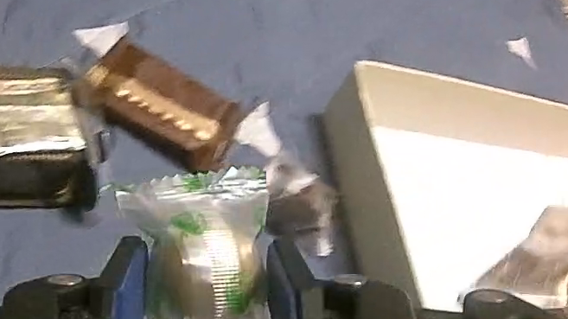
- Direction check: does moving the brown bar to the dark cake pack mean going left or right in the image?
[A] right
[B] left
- [B] left
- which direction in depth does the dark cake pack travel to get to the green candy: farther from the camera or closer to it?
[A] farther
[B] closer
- [B] closer
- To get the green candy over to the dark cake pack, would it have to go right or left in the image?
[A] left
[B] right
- [A] left
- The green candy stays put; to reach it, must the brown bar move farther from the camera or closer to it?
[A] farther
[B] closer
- [B] closer
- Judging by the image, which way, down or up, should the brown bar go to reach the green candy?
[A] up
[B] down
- [B] down
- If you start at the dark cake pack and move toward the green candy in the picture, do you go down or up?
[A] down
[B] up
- [A] down
